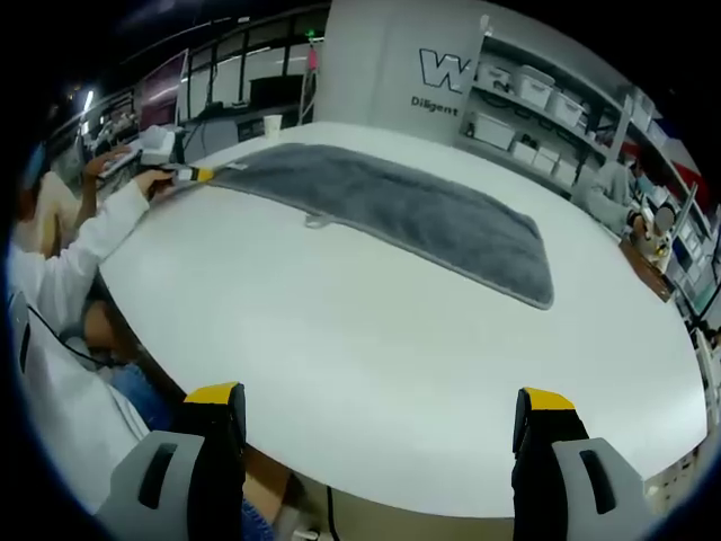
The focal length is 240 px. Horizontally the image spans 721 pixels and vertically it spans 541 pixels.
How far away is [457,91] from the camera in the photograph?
182.2 centimetres

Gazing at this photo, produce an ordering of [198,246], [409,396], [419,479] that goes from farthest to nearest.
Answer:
[198,246] > [409,396] > [419,479]

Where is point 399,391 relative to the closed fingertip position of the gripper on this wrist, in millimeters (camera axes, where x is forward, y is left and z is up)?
(53, -10, -35)

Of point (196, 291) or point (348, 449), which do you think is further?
point (196, 291)

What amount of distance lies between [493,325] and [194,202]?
532 mm

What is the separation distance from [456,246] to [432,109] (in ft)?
8.439

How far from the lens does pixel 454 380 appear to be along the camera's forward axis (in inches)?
7.56

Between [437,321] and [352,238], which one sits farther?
[352,238]

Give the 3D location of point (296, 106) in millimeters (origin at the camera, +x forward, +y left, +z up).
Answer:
(2122, 896, 2039)

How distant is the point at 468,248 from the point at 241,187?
419 mm

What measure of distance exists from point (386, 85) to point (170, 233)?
2.748m

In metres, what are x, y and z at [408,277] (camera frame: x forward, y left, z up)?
(0.277, -0.040, 0.004)

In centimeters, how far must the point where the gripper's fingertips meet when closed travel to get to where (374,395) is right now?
6.0

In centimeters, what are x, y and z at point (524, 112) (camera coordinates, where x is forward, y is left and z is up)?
(167.5, -160.6, 180.9)

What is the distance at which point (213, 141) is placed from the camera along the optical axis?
60.89 inches

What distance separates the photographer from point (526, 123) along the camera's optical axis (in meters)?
1.749

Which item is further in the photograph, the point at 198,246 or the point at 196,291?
the point at 198,246

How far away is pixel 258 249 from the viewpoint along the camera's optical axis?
27.5 centimetres

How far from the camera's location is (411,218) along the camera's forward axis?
361 mm

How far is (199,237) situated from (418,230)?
1.066ft

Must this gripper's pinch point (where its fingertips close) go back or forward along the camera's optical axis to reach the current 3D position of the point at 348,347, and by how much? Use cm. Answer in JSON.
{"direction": "forward", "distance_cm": 7.5}

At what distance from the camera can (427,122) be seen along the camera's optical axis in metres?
2.176

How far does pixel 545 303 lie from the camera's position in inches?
10.86

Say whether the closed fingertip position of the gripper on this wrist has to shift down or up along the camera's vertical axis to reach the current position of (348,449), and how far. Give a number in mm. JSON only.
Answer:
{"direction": "down", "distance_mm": 66}

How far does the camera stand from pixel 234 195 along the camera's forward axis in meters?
0.369

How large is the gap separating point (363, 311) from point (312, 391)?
3.69 inches

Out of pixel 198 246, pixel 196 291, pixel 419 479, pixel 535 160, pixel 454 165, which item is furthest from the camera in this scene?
pixel 535 160
